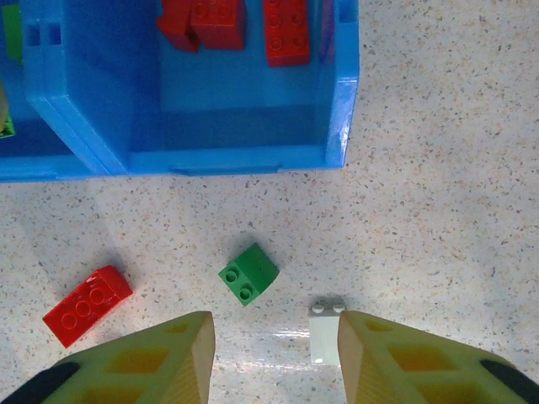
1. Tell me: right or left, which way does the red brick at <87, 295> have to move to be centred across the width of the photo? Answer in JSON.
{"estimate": "right"}
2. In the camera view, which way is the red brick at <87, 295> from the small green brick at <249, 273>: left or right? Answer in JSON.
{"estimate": "left"}
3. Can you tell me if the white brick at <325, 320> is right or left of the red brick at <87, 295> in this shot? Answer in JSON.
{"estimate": "right"}
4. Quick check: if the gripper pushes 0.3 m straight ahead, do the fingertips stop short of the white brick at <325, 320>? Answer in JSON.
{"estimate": false}
